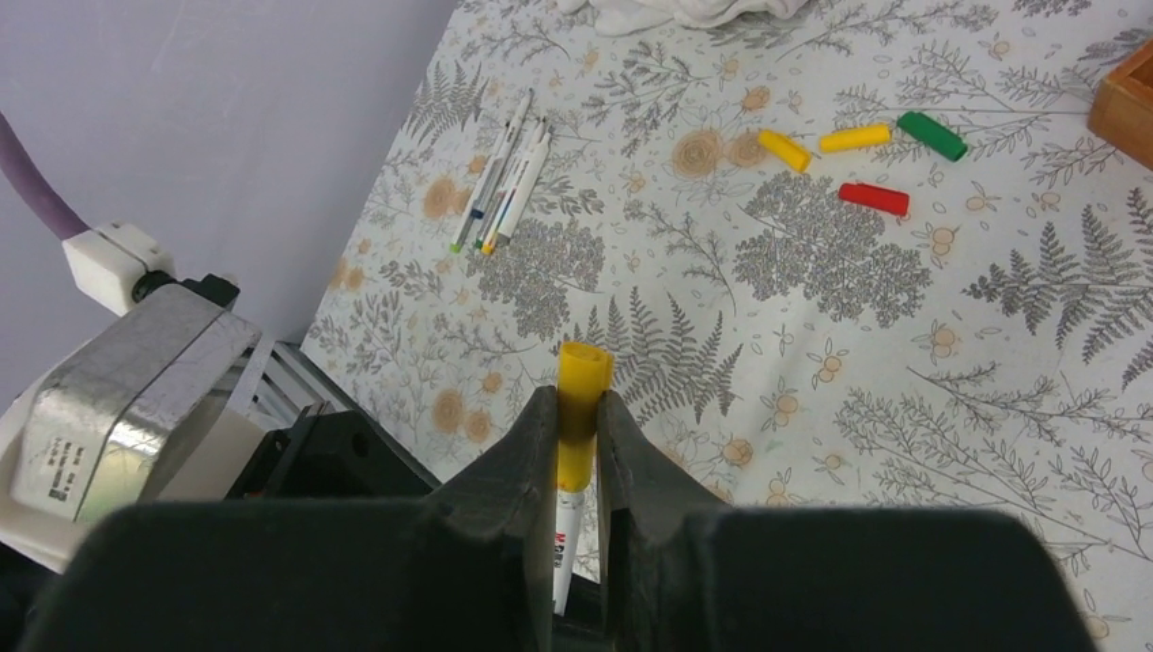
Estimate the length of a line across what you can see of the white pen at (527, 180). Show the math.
Real size ≈ 10.9 cm
Edge pixels: (499, 244), (549, 133)
Apparent size = √((549 - 499)² + (244 - 133)²) = 122 px
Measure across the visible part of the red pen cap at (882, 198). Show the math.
Real size ≈ 4.1 cm
Edge pixels: (840, 186), (908, 206)
Apparent size = √((908 - 840)² + (206 - 186)²) = 71 px
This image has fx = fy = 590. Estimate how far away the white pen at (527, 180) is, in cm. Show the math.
Depth = focal length × real size / apparent size = 590 × 10.9 / 122 = 52.7 cm
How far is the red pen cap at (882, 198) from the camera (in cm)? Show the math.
Depth = focal length × real size / apparent size = 590 × 4.1 / 71 = 34.1 cm
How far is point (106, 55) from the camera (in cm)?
50.0
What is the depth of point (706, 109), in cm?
44.6
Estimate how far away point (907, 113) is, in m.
0.357
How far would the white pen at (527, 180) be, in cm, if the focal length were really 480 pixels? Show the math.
Depth = focal length × real size / apparent size = 480 × 10.9 / 122 = 42.9 cm
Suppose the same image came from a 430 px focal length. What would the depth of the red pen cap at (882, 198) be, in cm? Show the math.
Depth = focal length × real size / apparent size = 430 × 4.1 / 71 = 24.8 cm
